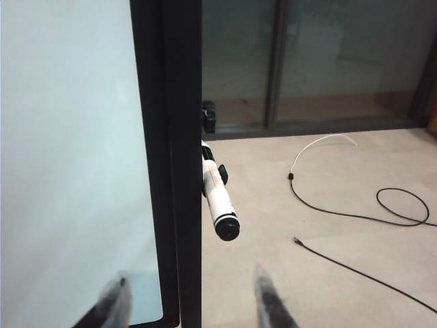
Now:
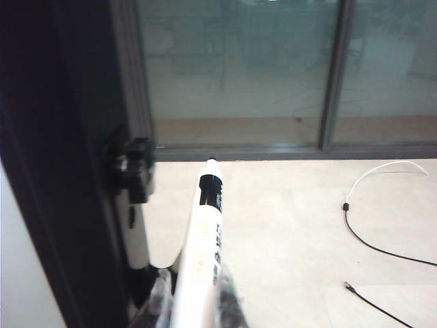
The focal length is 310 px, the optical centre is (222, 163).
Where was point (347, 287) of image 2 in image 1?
[296, 241]
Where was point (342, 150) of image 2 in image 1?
[285, 127]
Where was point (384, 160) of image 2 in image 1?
[320, 135]
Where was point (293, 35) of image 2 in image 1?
[237, 21]
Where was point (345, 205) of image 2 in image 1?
[290, 175]
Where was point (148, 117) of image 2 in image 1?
hidden
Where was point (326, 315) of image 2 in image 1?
[280, 265]
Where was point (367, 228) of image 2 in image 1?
[309, 193]
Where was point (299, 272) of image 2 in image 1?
[255, 234]
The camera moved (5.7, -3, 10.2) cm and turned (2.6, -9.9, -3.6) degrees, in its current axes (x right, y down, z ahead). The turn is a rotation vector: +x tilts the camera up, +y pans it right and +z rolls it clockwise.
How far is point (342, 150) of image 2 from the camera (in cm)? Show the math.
In image 1: (285, 127)
Lens distortion: small
Corrected for the turn = (285, 127) rotated by (-2.6, 9.9, 3.6) degrees = (345, 146)
Disparity in y = 146 - 150 = -4 px, too small to triangulate
Estimated depth ≈ 183.7 cm
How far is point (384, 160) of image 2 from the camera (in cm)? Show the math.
In image 1: (320, 135)
Lens distortion: small
Corrected for the turn = (320, 135) rotated by (-2.6, 9.9, 3.6) degrees = (384, 156)
Disparity in y = 156 - 160 = -4 px, too small to triangulate
Estimated depth ≈ 185.2 cm
